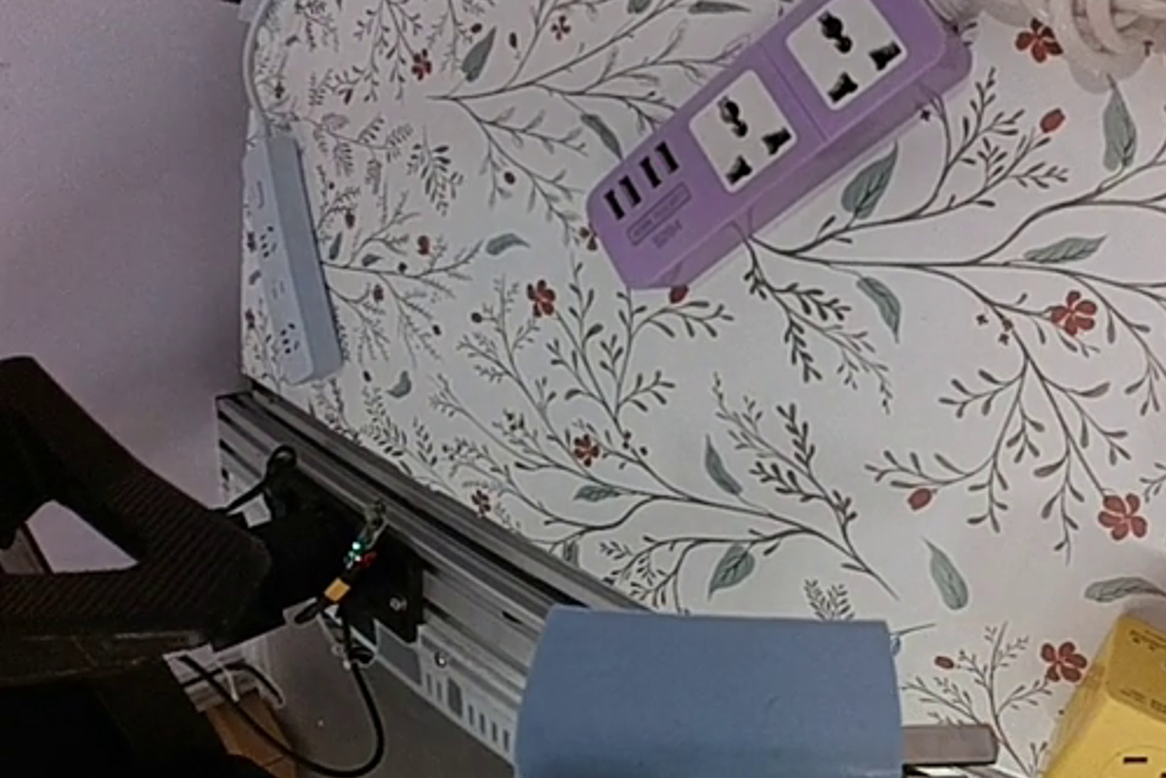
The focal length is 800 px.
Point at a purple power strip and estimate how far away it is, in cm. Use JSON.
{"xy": [863, 52], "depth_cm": 24.5}
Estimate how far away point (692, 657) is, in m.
0.09
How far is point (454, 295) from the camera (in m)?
0.42
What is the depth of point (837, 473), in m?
0.32
